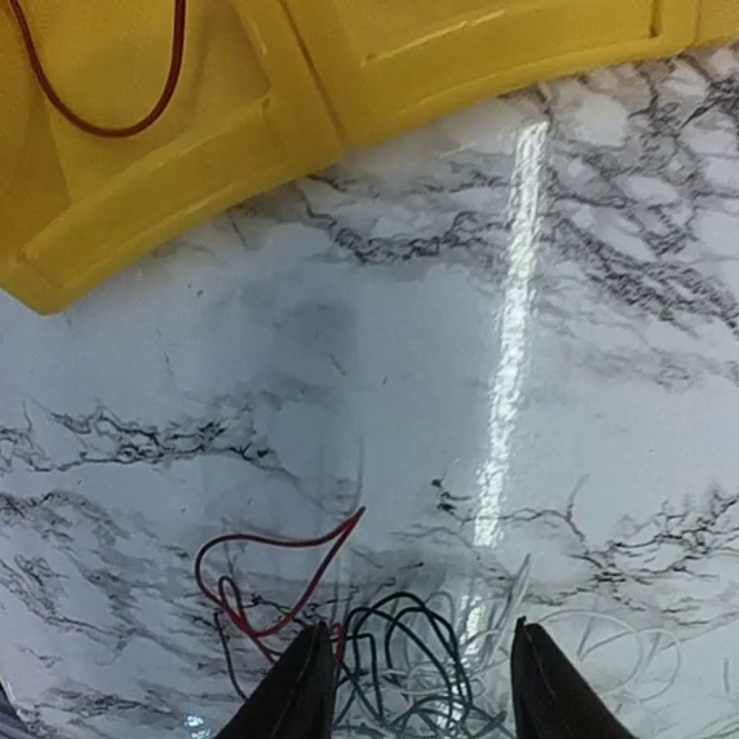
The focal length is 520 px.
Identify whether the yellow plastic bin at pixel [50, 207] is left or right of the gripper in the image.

left

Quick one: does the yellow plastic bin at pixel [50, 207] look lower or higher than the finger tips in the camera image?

higher

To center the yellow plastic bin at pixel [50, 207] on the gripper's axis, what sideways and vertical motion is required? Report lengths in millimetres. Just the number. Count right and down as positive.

[-137, -82]

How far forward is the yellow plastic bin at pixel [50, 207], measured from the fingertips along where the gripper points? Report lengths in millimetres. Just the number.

102

